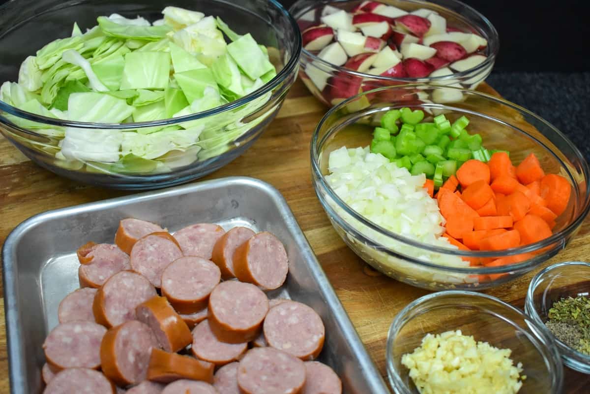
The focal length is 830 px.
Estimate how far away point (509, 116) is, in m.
0.555
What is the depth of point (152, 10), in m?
0.619
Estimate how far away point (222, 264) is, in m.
0.468
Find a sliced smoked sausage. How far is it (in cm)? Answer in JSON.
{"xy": [177, 367], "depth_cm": 40.6}
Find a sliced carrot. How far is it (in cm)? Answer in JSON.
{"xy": [478, 236], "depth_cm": 47.1}
